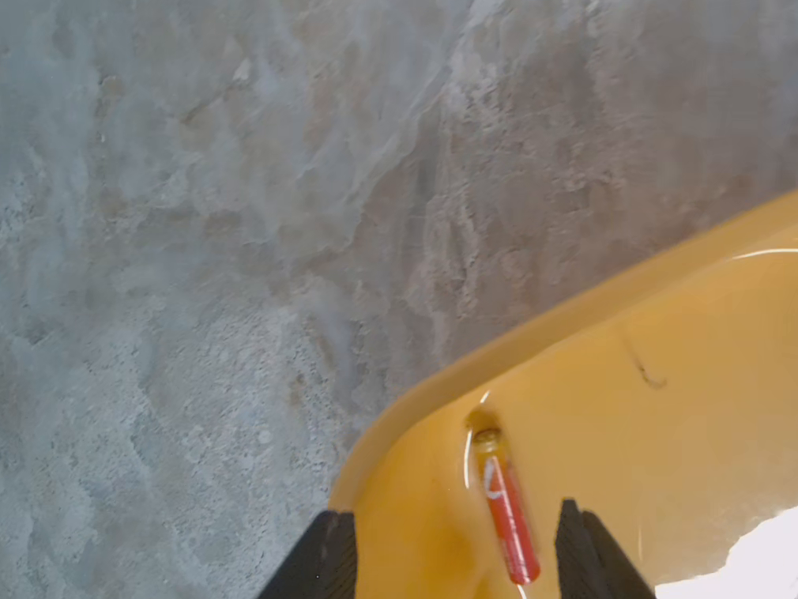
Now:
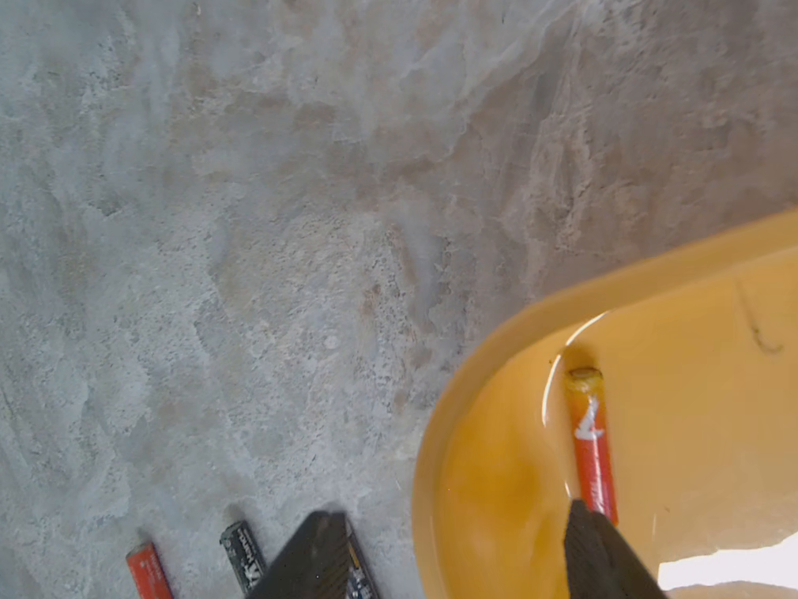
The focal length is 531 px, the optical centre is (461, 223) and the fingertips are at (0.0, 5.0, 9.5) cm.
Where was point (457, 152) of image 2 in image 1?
[356, 241]
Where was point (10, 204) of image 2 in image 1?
out of view
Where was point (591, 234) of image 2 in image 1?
[486, 300]
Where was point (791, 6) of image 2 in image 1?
[621, 78]
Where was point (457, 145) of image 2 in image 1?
[356, 234]
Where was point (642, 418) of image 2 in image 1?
[552, 468]
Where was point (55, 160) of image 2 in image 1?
out of view
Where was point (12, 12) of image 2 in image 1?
out of view
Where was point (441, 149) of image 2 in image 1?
[341, 240]
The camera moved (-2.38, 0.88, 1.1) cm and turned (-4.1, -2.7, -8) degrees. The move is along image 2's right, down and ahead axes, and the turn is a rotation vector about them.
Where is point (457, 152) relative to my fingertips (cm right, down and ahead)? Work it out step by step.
Match in image 1: (356, 241)
Lens distortion: small
Without the rotation = (356, 241) rotated by (4.1, 2.7, 8) degrees = (383, 190)
Shift in x = 383 - 457 = -74 px
Pixels from centre = 383 - 461 = -78 px
Depth = (focal length * move right - pixels from centre * move ahead) / shift = (531 * (-2.38) - (-78) * 1.1) / (-74) = (-1263.78 - (-85.8)) / (-74) = -1177.98 / (-74) = 15.9 cm
Right of the camera = (x - centre x) * depth / focal length = (457 - 461) * 15.9 / 531 = -0.1 cm
Down from the camera = (y - centre y) * depth / focal length = (152 - 223) * 15.9 / 531 = -2.1 cm
From the fingertips = (right, down, depth) - fingertips = (-0.1, -2.1, 15.9) - (0.0, 5.0, 9.5) = (-0.1, -7.1, 6.4) cm
Is that point where the fingertips would close? no
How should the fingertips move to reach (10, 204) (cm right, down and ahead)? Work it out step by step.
Match in image 1: out of view, so can't triangulate
Estimated depth ~ 22.9 cm
Right of the camera = (x - centre x) * depth / focal length = (10 - 461) * 22.9 / 531 = -19.4 cm
Down from the camera = (y - centre y) * depth / focal length = (204 - 223) * 22.9 / 531 = -0.8 cm
From the fingertips = (right, down, depth) - fingertips = (-19.4, -0.8, 22.9) - (0.0, 5.0, 9.5) = (-19.4, -5.8, 13.4) cm
Is that point where the fingertips would close? no
